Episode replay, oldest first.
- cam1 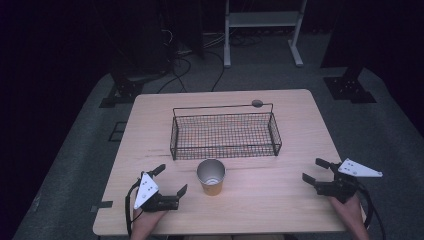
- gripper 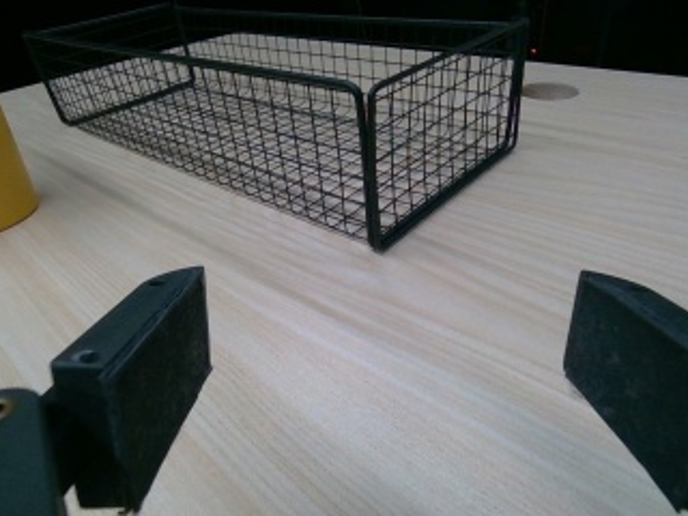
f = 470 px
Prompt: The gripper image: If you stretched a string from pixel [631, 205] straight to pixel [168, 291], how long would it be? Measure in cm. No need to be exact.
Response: 24

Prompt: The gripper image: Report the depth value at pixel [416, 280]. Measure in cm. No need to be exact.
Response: 21

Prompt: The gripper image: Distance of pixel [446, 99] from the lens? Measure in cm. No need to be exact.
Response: 40

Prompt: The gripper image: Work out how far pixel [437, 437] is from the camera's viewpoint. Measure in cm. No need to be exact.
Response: 14

